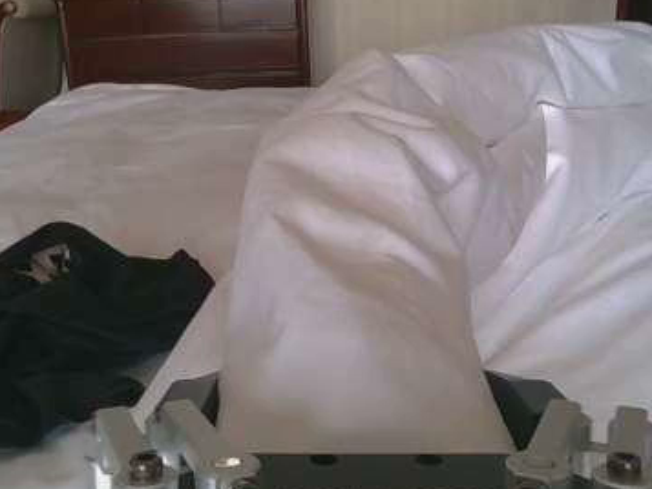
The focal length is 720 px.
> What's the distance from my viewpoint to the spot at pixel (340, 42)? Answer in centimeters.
Roughly 365.1 centimeters.
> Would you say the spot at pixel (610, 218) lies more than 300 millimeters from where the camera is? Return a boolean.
True
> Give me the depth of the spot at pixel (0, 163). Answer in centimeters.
Roughly 117.8 centimeters.
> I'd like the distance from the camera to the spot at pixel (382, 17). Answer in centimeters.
Roughly 360.3 centimeters.
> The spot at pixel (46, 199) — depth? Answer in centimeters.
Roughly 94.9 centimeters.
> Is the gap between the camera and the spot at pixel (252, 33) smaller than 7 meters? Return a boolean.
True
